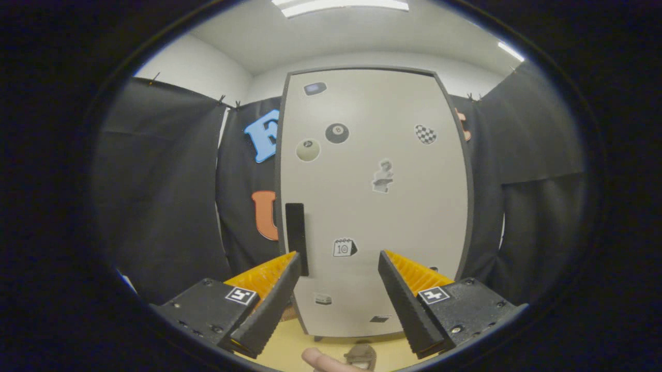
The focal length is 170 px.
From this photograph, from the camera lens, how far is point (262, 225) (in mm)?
953

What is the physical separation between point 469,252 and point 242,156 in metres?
1.737

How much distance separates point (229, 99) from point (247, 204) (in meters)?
1.615

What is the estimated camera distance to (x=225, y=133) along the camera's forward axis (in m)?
1.047

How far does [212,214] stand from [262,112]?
903 mm

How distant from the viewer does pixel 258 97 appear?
163.4 centimetres

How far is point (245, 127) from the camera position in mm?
1017

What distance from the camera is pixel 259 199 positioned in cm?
96.2

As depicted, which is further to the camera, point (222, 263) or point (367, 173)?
point (222, 263)

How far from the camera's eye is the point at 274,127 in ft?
3.087

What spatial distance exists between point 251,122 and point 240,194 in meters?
0.588

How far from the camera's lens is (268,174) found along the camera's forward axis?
0.961 meters

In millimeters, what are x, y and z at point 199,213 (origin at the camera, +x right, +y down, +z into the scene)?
(-931, 160, 878)

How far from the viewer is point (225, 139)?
3.419 feet

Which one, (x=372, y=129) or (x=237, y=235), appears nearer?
(x=372, y=129)

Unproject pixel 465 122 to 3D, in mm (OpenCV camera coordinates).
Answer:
(893, -558, 807)

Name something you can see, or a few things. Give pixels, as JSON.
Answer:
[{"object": "shoe cabinet", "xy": [372, 202]}]
